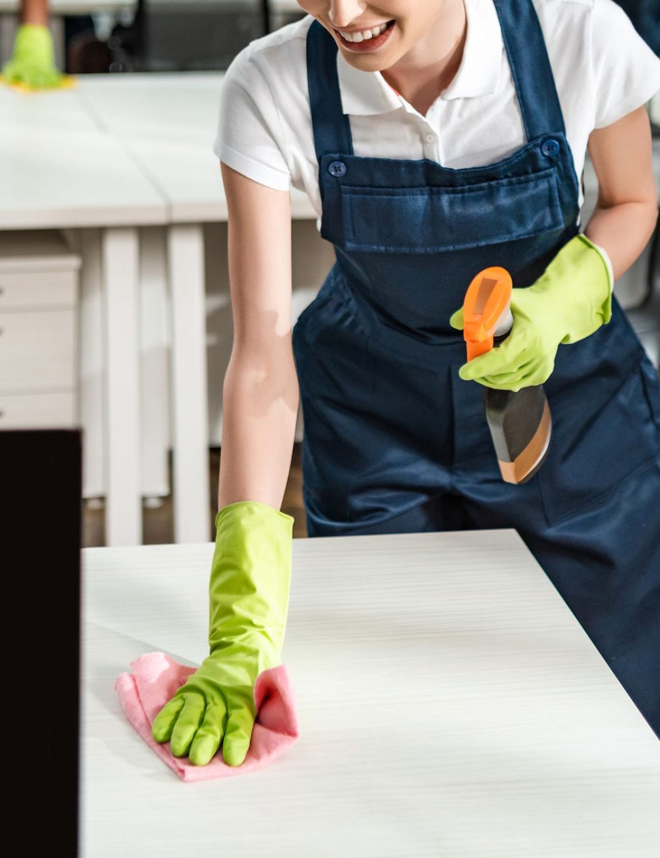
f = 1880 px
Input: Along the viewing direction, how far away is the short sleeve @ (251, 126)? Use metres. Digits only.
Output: 2.20
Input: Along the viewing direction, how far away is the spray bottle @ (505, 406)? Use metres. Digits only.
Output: 2.10
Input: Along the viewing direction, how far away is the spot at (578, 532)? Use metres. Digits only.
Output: 2.39
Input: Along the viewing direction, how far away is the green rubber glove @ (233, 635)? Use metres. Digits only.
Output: 1.95
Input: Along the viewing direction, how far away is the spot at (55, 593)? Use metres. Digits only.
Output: 1.28
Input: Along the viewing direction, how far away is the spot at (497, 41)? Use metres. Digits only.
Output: 2.23
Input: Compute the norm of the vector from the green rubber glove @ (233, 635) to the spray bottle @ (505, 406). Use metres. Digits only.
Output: 0.41
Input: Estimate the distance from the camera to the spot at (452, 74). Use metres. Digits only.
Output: 2.26
